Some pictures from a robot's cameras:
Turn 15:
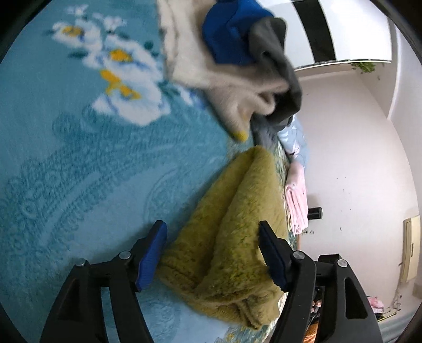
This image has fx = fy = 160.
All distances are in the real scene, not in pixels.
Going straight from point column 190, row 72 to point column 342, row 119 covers 237 centimetres.
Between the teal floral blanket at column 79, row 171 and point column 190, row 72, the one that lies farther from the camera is point column 190, row 72.
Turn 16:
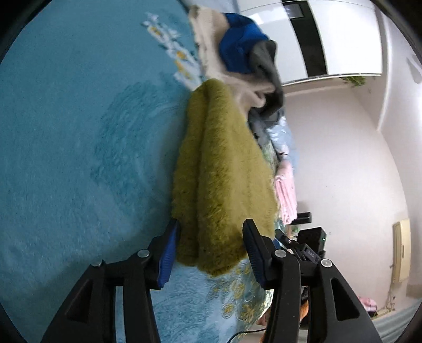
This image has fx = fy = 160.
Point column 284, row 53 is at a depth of 112 centimetres.
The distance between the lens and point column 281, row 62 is 124 centimetres.
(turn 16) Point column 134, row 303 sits 4 centimetres from the camera.
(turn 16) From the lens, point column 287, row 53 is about 112 centimetres away.
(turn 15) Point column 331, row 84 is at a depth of 161 centimetres.
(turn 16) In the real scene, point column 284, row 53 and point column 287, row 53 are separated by 3 centimetres, point to point.
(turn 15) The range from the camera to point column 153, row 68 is 15 centimetres.
